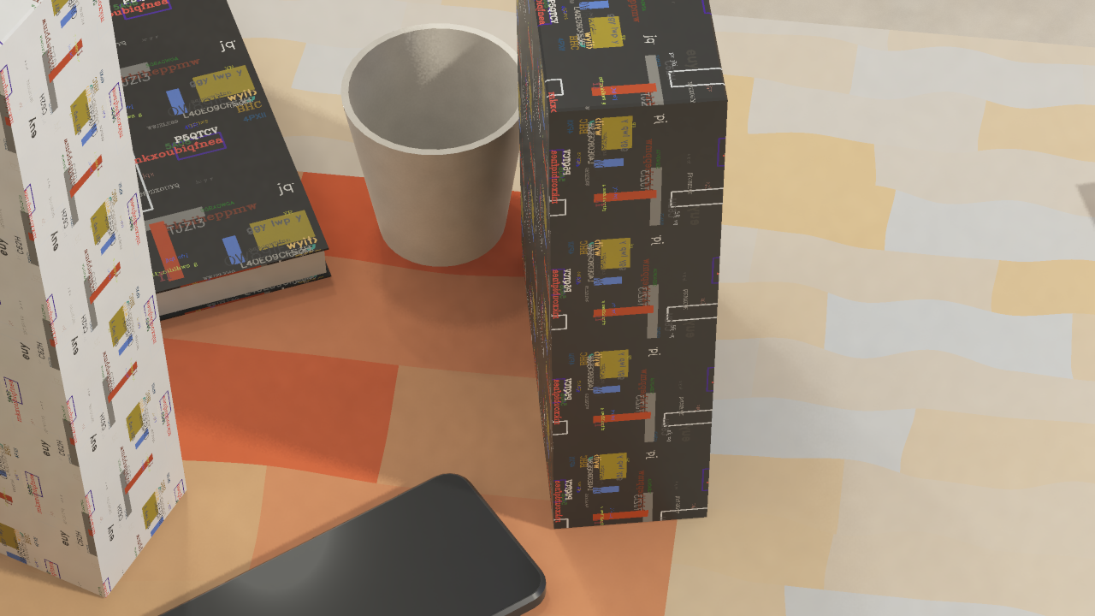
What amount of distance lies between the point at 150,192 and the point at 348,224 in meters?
0.083

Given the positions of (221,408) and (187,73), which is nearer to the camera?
(221,408)

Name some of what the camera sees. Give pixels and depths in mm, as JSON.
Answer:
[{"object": "cup", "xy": [436, 111], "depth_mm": 1227}]

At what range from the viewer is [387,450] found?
1152mm

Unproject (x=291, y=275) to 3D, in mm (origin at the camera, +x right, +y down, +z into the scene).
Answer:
(-104, -13, 1208)

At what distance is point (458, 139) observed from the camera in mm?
1235

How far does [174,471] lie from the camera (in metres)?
1.123

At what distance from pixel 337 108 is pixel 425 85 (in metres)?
0.074

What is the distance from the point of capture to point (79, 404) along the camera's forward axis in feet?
3.383

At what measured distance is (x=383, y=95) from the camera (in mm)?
1210

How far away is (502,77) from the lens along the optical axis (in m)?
1.201

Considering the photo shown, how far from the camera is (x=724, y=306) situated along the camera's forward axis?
1201mm

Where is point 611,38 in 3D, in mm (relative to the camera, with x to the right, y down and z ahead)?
(21, -89, 984)

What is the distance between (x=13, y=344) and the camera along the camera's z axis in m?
1.012

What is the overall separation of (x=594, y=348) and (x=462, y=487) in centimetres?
10.8

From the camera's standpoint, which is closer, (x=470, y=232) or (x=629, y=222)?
(x=629, y=222)

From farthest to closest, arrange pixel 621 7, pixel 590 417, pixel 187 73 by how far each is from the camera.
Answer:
pixel 187 73
pixel 590 417
pixel 621 7

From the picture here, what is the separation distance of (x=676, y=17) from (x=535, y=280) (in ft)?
0.539
